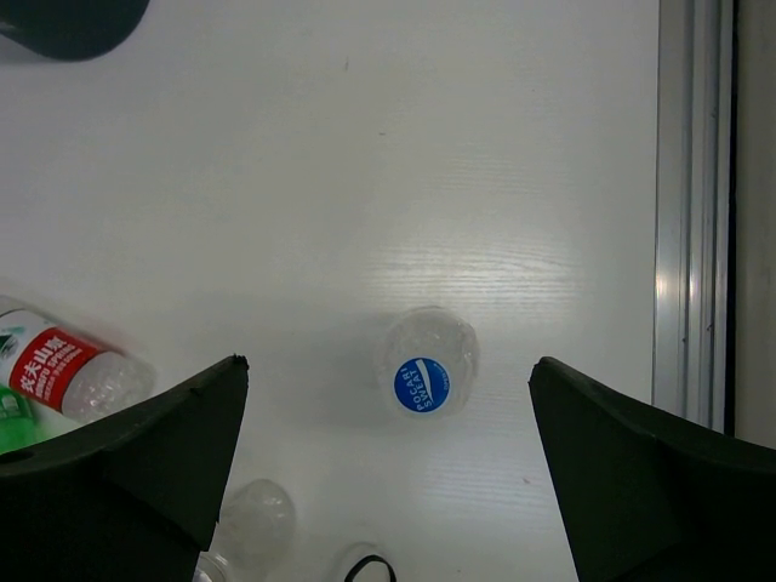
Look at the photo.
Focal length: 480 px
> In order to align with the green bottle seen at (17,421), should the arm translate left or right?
Should be left.
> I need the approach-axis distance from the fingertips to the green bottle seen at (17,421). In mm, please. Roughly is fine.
113 mm more.
